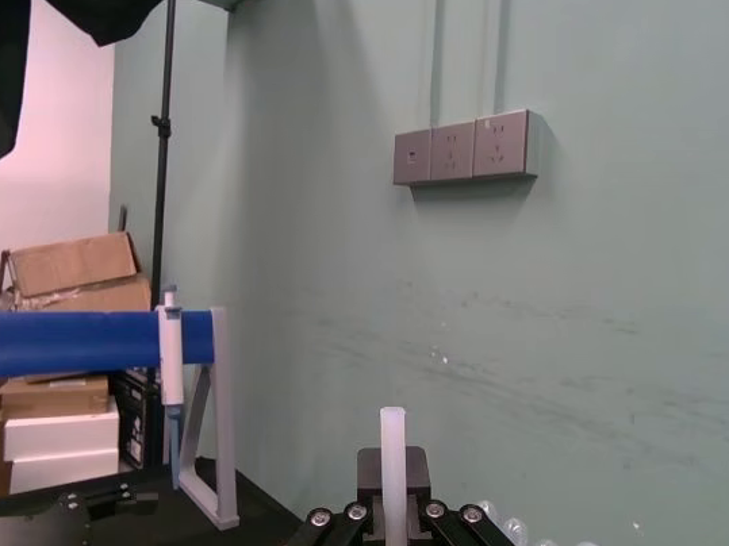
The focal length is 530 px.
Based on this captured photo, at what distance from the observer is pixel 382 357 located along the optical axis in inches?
39.25

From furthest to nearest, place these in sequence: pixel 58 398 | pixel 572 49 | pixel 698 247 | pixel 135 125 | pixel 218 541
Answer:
1. pixel 135 125
2. pixel 58 398
3. pixel 572 49
4. pixel 218 541
5. pixel 698 247

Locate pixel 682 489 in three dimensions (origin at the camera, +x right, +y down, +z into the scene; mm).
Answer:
(361, 247, 602)

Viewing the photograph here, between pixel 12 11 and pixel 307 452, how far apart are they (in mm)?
1150

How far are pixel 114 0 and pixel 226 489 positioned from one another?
3.356 ft

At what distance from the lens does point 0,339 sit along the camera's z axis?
1.802ft

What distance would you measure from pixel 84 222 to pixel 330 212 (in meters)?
1.791

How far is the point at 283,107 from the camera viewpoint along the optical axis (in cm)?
128.5

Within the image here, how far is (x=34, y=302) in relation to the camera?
63.62 inches

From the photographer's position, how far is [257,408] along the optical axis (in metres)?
1.360

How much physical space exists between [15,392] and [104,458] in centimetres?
33.3

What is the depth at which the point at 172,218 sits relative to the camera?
6.049ft

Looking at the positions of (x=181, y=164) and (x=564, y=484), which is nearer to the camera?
(x=564, y=484)

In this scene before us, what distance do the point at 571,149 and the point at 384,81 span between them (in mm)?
424

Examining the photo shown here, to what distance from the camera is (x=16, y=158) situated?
225.4cm

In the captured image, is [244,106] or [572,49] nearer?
[572,49]

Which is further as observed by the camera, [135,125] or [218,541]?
[135,125]

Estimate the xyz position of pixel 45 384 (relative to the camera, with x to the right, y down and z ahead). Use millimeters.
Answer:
(-1015, 355, 1667)

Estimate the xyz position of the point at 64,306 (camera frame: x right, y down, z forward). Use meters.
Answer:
(-0.944, 0.104, 1.651)

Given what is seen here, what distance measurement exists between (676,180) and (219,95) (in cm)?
130.9

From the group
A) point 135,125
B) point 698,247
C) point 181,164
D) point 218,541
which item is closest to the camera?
point 698,247

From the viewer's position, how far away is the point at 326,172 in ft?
3.744

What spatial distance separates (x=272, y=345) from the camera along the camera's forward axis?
4.300ft
